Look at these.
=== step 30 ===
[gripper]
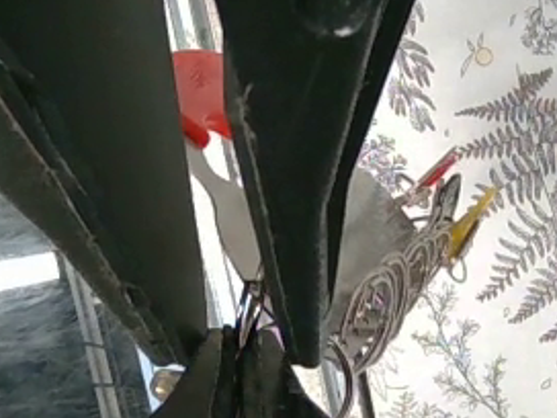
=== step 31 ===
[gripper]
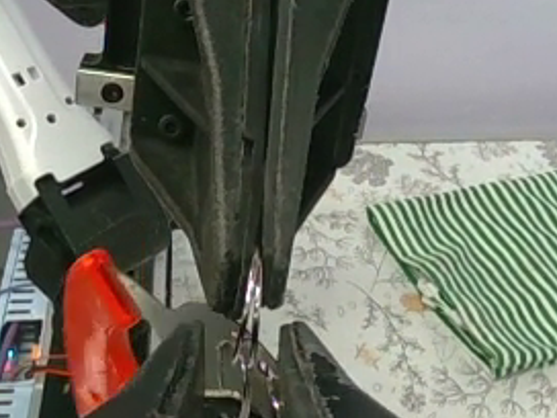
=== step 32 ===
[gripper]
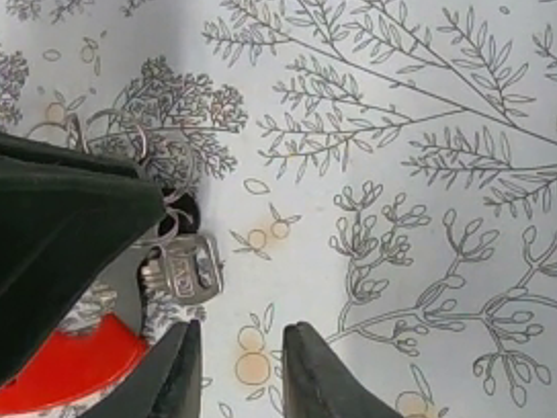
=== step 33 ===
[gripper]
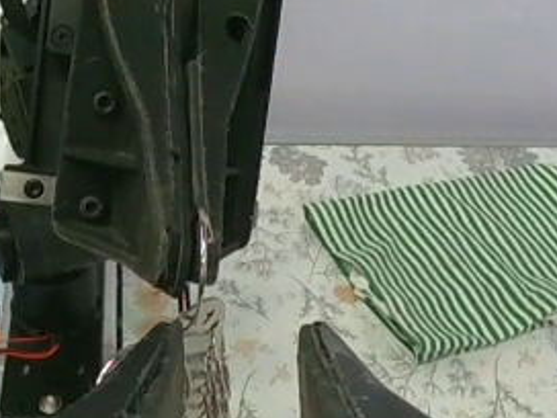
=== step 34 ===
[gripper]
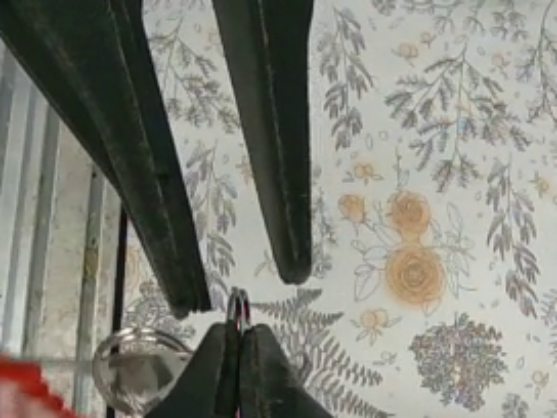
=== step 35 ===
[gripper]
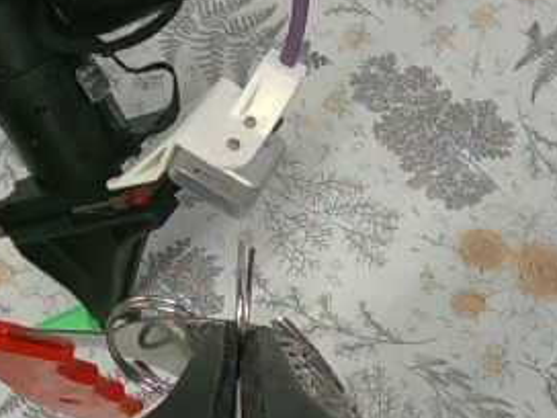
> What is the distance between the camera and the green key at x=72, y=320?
48.7cm.
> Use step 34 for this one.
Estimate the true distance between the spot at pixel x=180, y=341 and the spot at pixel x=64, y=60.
34.0cm.
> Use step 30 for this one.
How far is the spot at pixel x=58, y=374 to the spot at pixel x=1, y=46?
44.5cm.
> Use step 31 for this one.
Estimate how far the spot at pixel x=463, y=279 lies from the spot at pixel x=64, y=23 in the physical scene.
43.0cm.
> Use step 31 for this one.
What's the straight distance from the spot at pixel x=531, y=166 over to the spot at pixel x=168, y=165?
62.7cm.
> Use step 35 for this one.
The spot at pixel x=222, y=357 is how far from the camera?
12.2cm.
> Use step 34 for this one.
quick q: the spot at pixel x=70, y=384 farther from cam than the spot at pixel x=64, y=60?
Yes.
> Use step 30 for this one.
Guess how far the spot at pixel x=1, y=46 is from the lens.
8.4cm.
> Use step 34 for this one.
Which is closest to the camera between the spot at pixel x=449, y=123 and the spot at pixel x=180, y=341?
The spot at pixel x=180, y=341.
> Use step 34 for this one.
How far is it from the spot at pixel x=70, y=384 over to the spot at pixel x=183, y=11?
25.4cm.
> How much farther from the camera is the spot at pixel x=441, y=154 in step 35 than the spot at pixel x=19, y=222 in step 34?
8.0cm.
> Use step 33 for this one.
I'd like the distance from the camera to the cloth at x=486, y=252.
73.0cm.
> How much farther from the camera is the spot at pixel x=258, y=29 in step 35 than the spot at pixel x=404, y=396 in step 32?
33.8cm.
